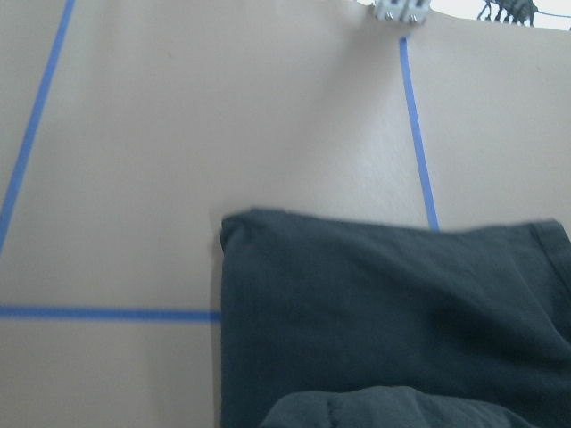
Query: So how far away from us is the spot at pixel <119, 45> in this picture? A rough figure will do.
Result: 46 cm
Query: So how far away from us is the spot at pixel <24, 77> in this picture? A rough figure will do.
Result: 43 cm
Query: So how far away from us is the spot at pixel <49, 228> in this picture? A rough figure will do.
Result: 37 cm
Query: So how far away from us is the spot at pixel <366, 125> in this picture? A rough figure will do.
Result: 46 cm
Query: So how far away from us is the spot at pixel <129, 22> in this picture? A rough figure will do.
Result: 48 cm
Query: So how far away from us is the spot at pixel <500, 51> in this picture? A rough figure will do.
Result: 53 cm
